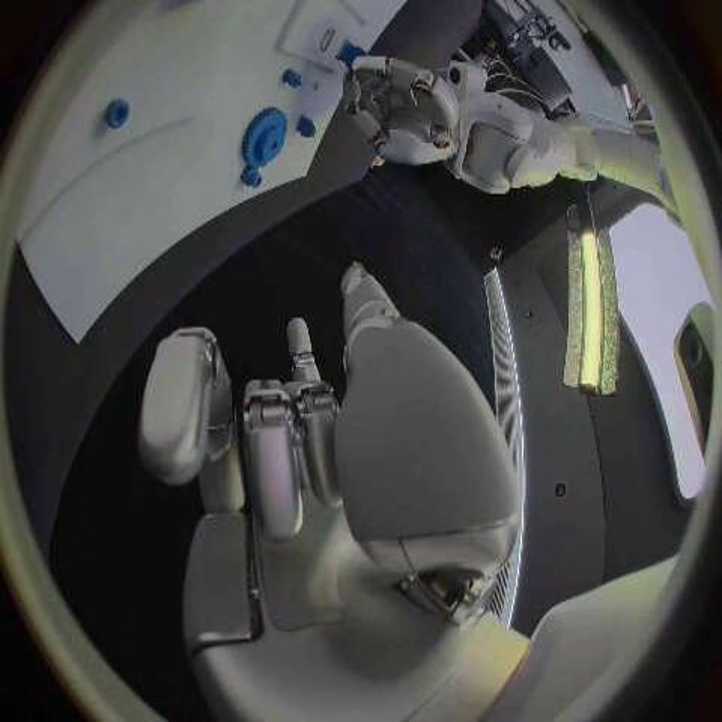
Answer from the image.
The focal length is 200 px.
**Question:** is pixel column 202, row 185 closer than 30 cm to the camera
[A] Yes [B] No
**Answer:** A

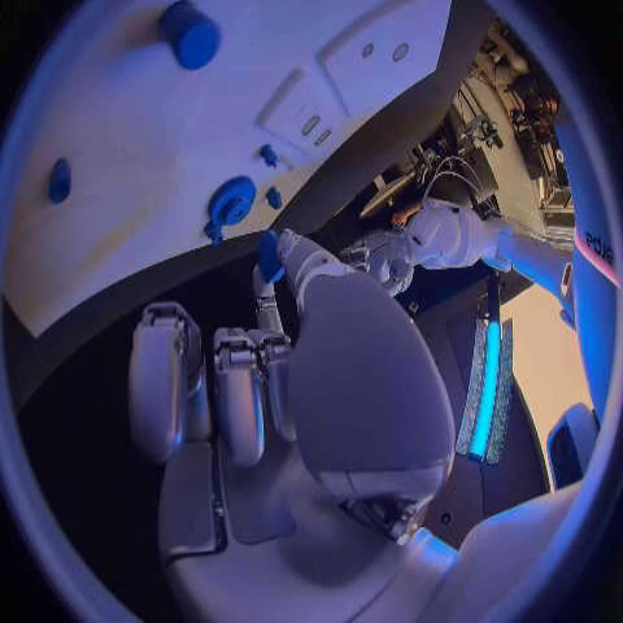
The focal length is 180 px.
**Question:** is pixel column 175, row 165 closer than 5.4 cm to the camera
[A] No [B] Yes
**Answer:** A

